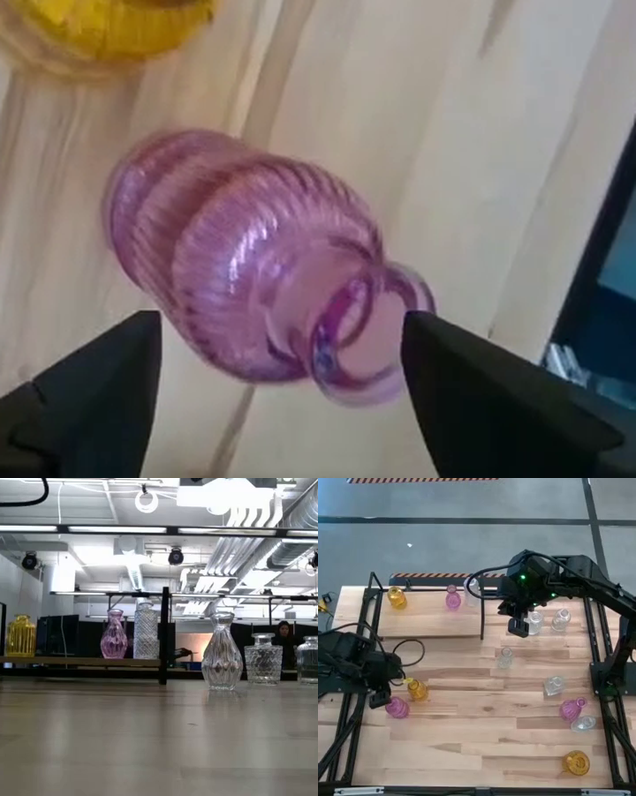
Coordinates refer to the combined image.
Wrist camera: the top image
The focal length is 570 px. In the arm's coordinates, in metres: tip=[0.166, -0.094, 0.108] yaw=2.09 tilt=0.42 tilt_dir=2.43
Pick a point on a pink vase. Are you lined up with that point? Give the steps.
Pink vase: at (261, 276)
Where the gripper would land: (247, 304)
Offset right in the picture ≈ 0.003 m
Offset up in the picture ≈ 0.006 m
Picture right, in the arm's axes = (cos(yaw), sin(yaw)) = (cos(2.09), sin(2.09)) = (-0.496, 0.868)
Picture up, in the arm's axes = (-sin(yaw), cos(yaw)) = (-0.868, -0.496)
Move = offset right × picture right + offset up × picture up = 0.003 × (-0.496, 0.868) + 0.006 × (-0.868, -0.496) = (-0.007, 0.000) m
New position = tip + move = (0.166, -0.094) + (-0.007, 0.000) = (0.159, -0.094) m
Distance to move = √((-0.007)² + 0.000²) = 0.007 m
Lined up (within 0.02 m)? 0.007 < 0.02, so yes
